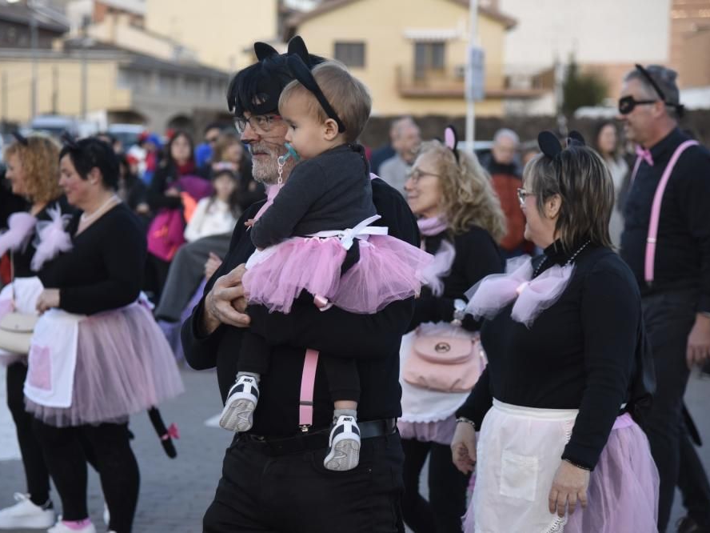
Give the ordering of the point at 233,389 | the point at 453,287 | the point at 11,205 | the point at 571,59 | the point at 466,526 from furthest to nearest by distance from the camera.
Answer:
the point at 571,59, the point at 11,205, the point at 453,287, the point at 466,526, the point at 233,389

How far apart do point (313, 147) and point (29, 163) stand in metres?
3.22

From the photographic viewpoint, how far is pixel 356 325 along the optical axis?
9.40ft

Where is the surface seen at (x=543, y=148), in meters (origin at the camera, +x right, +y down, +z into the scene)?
(0.61, -0.39, 3.49)

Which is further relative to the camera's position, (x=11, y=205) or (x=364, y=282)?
(x=11, y=205)

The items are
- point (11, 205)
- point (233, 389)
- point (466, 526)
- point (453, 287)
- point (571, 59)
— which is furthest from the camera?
point (571, 59)

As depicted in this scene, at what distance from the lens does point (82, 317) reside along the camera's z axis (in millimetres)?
5178

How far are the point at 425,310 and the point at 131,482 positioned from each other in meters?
1.70

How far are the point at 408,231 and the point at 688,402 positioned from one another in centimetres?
637

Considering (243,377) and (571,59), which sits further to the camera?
(571,59)

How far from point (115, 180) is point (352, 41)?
2000 inches

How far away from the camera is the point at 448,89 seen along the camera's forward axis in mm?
54899

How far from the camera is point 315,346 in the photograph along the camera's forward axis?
2.85m

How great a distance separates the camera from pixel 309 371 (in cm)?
287

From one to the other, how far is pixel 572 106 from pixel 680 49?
1579 cm

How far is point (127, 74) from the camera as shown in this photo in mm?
69576

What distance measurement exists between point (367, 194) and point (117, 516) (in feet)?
9.35

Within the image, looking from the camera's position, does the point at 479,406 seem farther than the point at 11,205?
No

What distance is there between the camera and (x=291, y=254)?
2.79m

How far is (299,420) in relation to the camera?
2877 mm

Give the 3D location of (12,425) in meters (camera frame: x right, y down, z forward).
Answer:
(-2.50, 1.16, 7.75)

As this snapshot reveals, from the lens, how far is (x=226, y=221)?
404 inches

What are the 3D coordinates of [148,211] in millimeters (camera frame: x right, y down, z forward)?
(-2287, -606, 11761)
